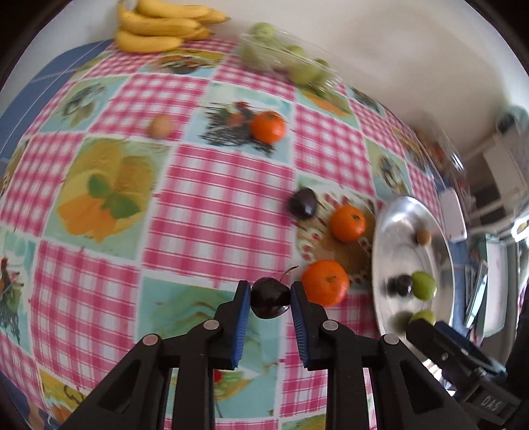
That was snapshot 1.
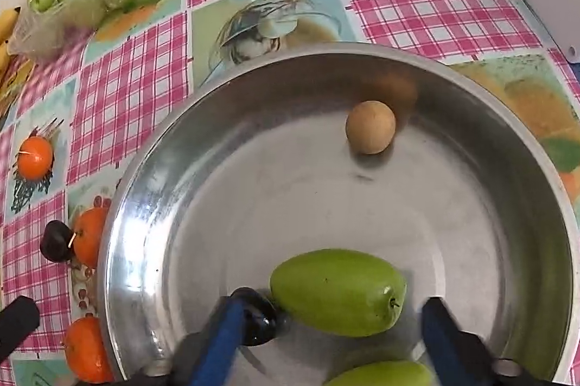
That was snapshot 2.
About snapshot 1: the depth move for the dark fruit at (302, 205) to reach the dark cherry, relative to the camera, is closer
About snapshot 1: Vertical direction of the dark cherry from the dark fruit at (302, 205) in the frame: down
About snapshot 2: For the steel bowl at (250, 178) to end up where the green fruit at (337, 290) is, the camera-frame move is 4.6cm to the right, 4.9cm down and 5.0cm back.
